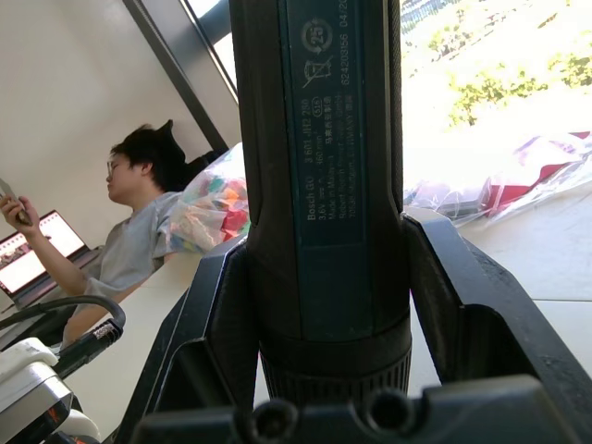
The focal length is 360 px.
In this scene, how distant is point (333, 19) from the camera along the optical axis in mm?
63

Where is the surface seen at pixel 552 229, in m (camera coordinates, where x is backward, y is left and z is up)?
(-0.315, -0.226, -0.008)

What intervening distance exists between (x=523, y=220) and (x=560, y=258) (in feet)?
0.205

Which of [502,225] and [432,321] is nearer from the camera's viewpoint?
[432,321]

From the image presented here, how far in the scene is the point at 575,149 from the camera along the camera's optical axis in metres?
0.370

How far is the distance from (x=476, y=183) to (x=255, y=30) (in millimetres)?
381

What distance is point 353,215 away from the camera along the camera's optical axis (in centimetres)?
7.1

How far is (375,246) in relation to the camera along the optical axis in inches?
2.89

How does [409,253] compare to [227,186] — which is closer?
[409,253]

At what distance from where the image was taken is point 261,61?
0.066m

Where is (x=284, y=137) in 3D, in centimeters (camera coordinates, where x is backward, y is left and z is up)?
(-6.8, 0.2, 1.5)

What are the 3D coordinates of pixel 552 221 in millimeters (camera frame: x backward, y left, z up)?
(-321, -231, -1)

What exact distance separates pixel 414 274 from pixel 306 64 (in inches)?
1.86

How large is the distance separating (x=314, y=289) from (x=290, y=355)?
0.68 inches

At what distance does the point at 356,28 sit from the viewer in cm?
6.3

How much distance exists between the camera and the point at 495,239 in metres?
0.338

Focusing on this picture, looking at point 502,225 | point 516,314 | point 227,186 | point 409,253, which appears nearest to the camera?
point 516,314

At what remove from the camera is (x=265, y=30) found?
6.4cm

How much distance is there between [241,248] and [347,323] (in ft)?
0.093

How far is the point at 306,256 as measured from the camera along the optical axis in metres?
0.073

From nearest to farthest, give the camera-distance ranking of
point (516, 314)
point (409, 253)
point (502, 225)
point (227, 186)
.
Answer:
point (516, 314) < point (409, 253) < point (502, 225) < point (227, 186)

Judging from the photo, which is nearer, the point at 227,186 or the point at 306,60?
the point at 306,60
